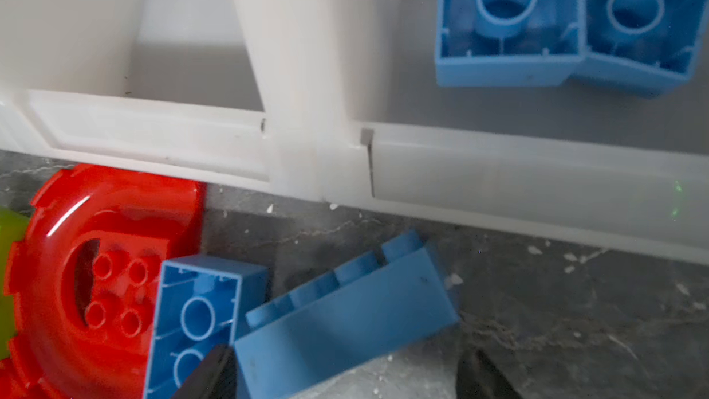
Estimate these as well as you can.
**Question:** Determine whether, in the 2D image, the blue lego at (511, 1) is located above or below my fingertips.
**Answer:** above

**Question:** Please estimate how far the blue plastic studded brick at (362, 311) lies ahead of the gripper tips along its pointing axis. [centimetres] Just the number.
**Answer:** 1.4

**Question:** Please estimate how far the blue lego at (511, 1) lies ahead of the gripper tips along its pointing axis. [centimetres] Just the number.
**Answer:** 3.5

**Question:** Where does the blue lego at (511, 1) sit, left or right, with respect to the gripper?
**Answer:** right

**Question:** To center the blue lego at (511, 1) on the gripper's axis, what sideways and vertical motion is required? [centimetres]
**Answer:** right: 4.0; up: 7.4

